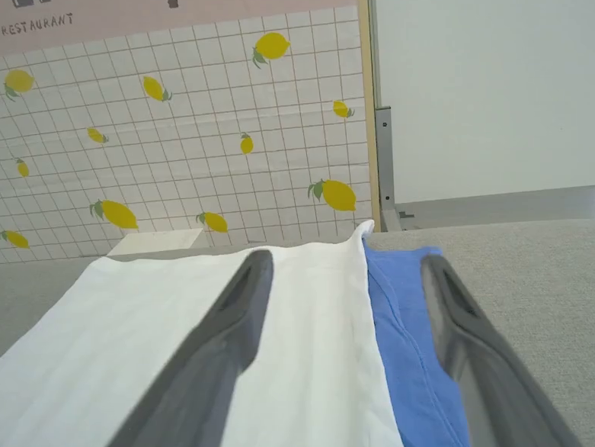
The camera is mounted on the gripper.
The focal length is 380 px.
- distance camera pixel <385, 139>
- ~1011 mm
- Checking: how far is pixel <379, 376> from pixel <587, 182>?
- ~1140 mm
- Compare the depth of pixel <60, 266> and pixel <587, 182>. Which is farther?
- Pixel <587, 182>
- How far is pixel <385, 139> from pixel <408, 30>?
- ~271 mm
